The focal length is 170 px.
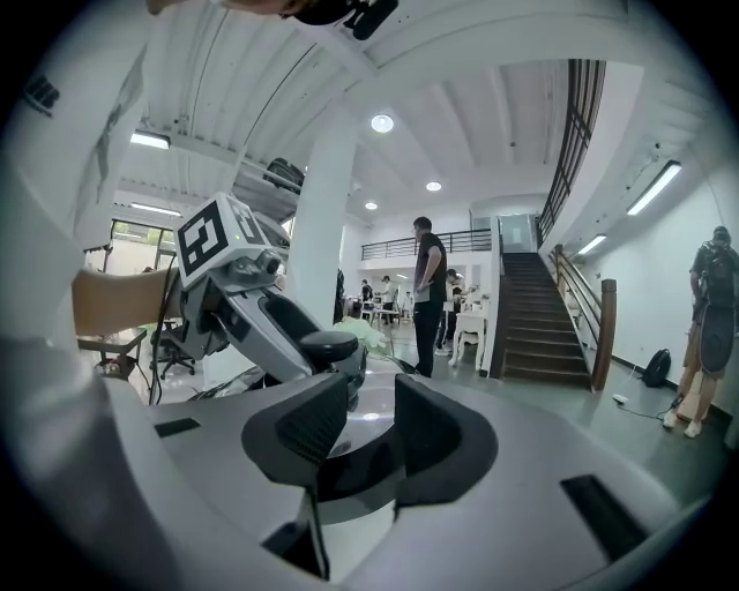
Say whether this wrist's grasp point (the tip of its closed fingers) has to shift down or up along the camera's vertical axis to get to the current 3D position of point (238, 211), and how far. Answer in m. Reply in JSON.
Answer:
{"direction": "up", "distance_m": 0.131}

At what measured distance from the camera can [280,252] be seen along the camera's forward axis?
1.06 metres

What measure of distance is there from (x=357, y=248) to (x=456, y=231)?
4.24m

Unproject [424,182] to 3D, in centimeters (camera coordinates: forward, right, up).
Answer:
(608.8, 207.6, 419.7)

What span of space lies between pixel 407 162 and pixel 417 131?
4.153ft

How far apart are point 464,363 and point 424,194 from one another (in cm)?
669.1

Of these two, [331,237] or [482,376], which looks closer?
[331,237]

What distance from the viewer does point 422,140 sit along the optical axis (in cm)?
425.8

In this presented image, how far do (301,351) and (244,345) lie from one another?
0.152 feet

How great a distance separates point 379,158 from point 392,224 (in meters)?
2.95

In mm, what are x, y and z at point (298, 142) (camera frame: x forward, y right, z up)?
(1631, -870, 1761)

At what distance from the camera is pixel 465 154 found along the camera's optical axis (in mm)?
4423

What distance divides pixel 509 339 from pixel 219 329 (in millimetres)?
3086

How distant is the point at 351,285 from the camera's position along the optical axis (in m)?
7.54

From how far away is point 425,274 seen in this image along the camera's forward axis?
154.5 cm

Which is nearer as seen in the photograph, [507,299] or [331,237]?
[331,237]

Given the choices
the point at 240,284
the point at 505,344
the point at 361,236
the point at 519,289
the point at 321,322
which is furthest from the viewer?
the point at 361,236

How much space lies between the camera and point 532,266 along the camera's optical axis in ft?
12.20

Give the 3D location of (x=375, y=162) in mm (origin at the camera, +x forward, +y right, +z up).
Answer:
(5307, 156, 4455)

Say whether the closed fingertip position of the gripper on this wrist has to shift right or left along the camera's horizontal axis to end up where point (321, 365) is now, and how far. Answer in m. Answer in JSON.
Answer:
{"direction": "left", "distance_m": 0.036}

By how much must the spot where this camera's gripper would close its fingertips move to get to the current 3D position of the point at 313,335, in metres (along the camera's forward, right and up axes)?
(0.065, -0.052, 0.006)

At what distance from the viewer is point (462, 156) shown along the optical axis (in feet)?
14.94

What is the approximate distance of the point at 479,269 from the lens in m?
5.43

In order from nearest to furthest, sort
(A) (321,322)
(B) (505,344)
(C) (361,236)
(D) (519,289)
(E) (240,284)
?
1. (E) (240,284)
2. (A) (321,322)
3. (B) (505,344)
4. (D) (519,289)
5. (C) (361,236)

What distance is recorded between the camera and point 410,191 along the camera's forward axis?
6741 mm

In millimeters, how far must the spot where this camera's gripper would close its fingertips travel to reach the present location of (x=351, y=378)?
42

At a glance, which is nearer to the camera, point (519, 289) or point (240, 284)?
point (240, 284)
